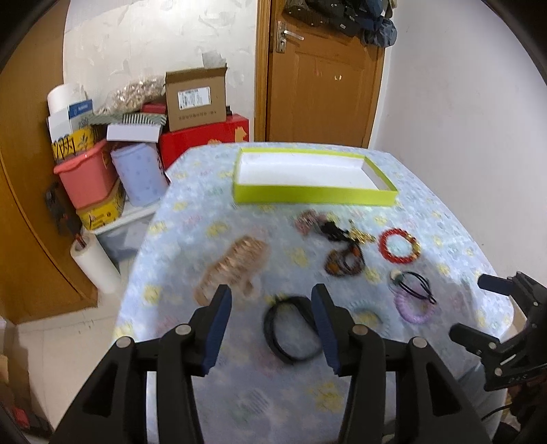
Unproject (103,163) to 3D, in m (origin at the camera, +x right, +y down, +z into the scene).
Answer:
(-0.624, -0.266, 0.567)

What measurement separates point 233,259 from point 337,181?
0.935 feet

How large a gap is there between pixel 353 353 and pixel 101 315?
3.153 feet

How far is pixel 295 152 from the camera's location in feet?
1.35

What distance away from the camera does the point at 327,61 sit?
32.64 inches

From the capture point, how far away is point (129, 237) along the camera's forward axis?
2.478ft

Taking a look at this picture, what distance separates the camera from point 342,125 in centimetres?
117.9

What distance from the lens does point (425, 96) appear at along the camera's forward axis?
2.744 feet

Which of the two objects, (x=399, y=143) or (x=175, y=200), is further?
(x=399, y=143)

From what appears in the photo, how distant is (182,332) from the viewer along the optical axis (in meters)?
0.07

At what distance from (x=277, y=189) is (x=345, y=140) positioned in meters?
1.24

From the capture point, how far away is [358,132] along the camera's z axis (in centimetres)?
127.6

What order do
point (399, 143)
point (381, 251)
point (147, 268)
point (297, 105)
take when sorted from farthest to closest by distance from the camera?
point (399, 143) > point (297, 105) > point (381, 251) > point (147, 268)

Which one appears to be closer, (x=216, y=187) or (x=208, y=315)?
(x=208, y=315)

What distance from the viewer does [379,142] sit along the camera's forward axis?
1358 millimetres

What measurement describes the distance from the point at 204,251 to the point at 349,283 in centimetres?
17.1

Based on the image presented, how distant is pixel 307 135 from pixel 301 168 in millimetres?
869

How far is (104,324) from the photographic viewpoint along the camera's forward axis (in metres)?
0.59

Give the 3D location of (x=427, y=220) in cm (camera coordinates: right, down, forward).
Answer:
(29.1, -2.6, 31.1)

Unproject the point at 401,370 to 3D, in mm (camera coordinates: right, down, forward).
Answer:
(52, 54, 58)

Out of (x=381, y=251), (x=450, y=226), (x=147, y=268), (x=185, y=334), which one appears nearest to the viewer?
(x=185, y=334)

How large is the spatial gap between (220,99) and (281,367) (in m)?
0.89

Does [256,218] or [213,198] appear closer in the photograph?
[256,218]
